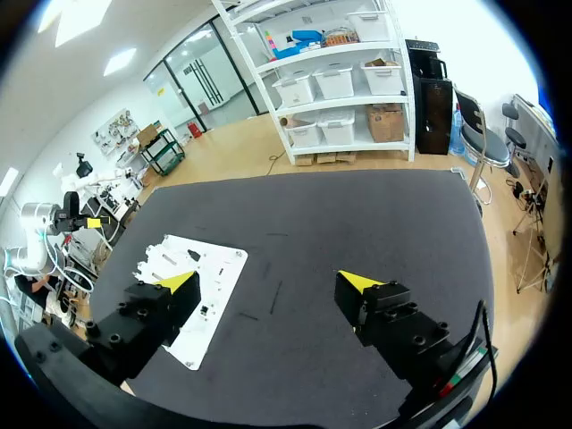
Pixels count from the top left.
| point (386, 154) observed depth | 1.34 m |
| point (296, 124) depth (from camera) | 1.43 m |
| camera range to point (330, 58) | 1.16 m |
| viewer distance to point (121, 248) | 0.59 m |
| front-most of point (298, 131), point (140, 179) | point (298, 131) |
